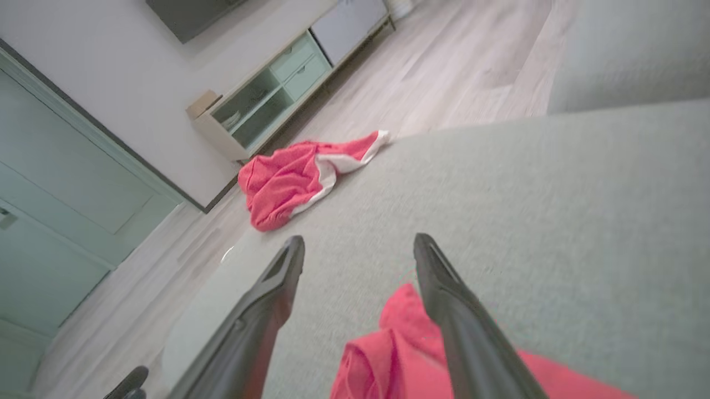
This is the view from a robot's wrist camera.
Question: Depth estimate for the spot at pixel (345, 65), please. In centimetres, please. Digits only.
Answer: 263.5

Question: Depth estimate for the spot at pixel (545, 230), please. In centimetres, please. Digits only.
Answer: 18.3

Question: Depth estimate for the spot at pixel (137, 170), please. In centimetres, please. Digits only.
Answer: 250.4

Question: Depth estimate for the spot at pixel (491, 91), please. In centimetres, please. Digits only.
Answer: 102.0

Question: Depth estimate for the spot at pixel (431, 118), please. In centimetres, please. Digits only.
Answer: 113.7

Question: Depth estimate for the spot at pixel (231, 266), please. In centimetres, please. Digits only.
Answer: 44.2

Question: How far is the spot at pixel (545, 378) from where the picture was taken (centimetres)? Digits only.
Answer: 12.6

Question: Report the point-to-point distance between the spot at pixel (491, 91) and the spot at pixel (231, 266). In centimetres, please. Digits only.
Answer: 108.0

